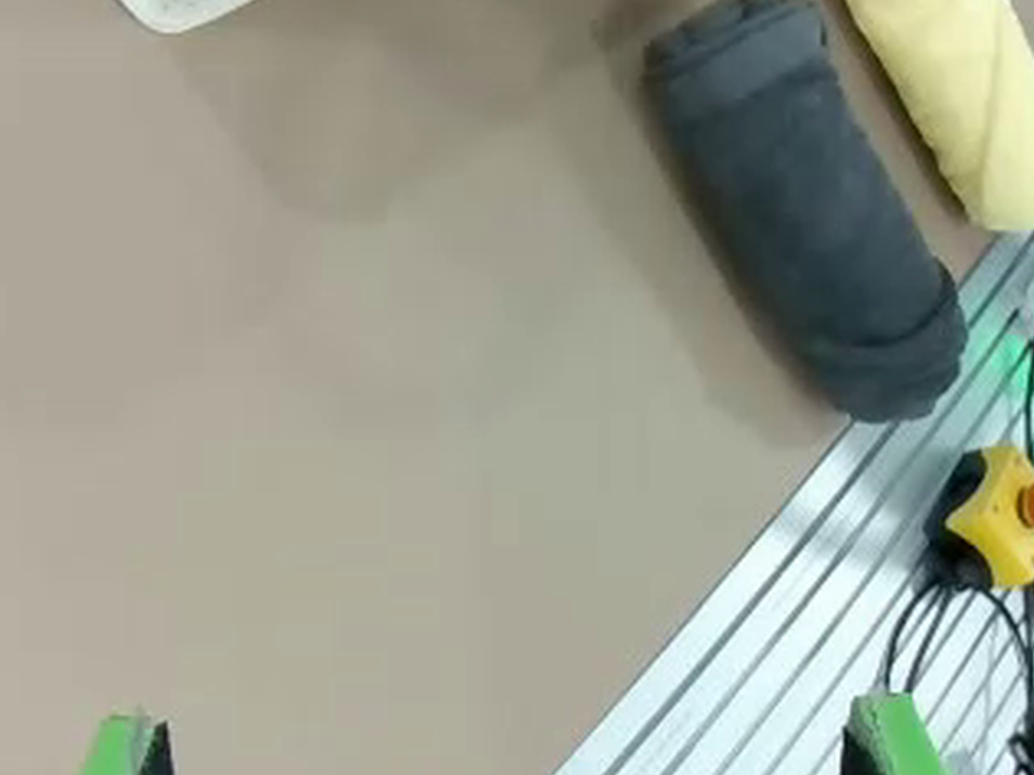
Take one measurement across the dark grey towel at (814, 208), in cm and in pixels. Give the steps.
Actual size ≈ 7.9 cm
Edges: (728, 252), (883, 174)
Apparent size = sqrt((883 - 728)^2 + (252 - 174)^2) = 174 px
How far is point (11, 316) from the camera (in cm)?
37.1
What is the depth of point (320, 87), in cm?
44.2
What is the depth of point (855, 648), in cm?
75.9
